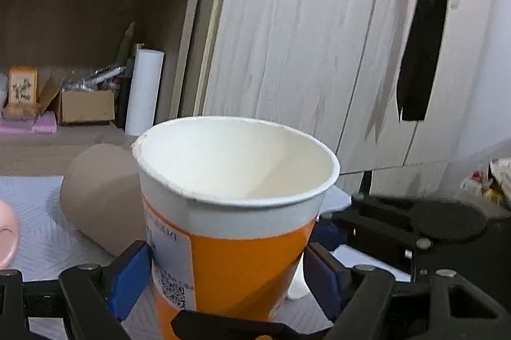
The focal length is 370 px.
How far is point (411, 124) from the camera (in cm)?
102.1
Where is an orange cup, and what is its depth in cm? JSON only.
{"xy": [235, 234], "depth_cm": 11.5}
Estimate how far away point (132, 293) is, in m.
0.12
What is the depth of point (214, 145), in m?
0.18
